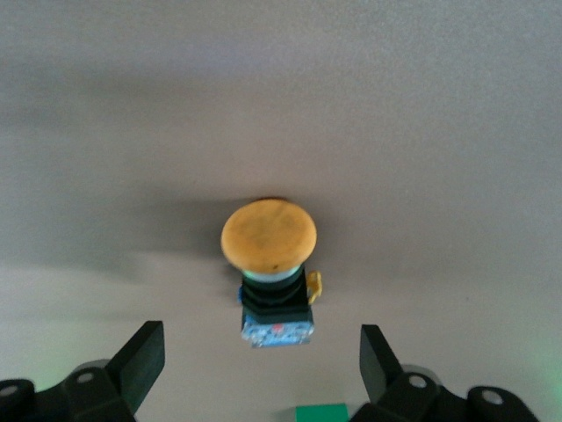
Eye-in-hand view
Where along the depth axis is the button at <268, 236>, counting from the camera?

136 mm

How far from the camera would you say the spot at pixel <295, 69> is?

114 mm

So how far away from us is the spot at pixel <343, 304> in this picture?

208 mm

